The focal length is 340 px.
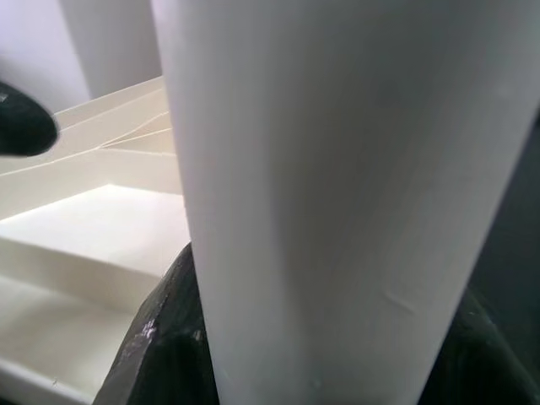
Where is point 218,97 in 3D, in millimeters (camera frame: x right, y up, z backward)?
(-7, 14, -48)

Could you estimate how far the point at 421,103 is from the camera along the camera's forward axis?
44mm

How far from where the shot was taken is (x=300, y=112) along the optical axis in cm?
4.4

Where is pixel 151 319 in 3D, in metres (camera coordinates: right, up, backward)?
(-0.021, -0.022, -0.060)

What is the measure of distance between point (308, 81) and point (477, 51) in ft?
0.07

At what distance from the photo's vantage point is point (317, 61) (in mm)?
41

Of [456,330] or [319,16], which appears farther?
[456,330]

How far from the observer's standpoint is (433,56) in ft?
0.14

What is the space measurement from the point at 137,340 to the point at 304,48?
0.175 ft

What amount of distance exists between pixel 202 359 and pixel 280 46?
0.05 m

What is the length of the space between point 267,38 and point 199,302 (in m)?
0.04

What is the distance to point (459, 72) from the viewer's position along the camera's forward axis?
0.143 ft

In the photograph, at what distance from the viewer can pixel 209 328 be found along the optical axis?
60 millimetres

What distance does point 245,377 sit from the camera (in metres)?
0.06

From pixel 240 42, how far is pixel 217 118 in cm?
1.1

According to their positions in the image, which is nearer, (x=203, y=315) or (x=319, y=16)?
(x=319, y=16)

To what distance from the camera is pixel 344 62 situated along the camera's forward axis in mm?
41

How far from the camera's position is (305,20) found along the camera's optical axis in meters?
0.04

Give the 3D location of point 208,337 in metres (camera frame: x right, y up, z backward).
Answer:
(-0.011, -0.025, -0.060)
